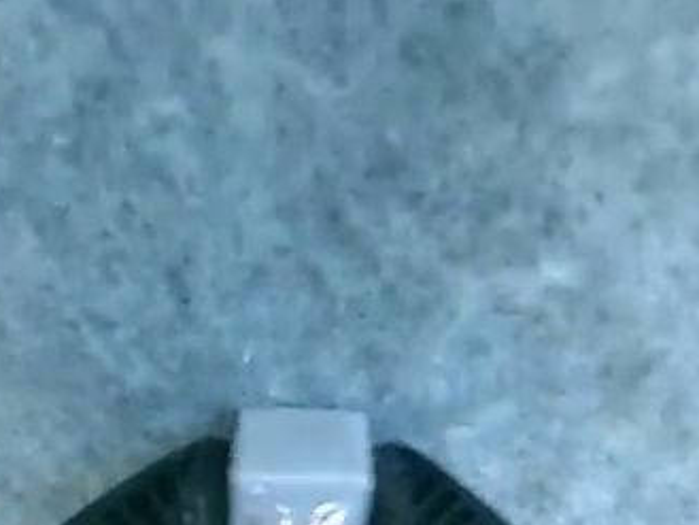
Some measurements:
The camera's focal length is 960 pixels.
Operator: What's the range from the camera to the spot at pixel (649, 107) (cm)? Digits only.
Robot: 10.5
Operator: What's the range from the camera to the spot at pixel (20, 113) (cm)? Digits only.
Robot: 10.3
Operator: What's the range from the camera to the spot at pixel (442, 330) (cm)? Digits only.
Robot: 11.4
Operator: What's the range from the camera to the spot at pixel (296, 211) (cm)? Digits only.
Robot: 10.8
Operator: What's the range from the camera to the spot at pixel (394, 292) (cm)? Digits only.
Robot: 11.2
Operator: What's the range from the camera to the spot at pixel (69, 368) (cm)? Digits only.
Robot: 11.4
